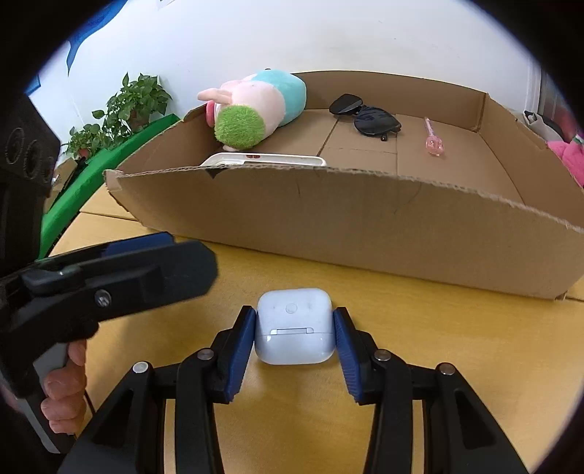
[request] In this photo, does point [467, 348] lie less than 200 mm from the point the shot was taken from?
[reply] yes
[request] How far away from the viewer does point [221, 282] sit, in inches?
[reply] 6.2 in
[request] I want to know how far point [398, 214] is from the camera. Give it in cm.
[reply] 8.7 cm
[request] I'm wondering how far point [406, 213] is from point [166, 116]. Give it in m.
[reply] 1.308 m
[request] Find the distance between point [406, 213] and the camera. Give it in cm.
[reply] 8.5 cm
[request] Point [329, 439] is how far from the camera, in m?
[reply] 0.084 m
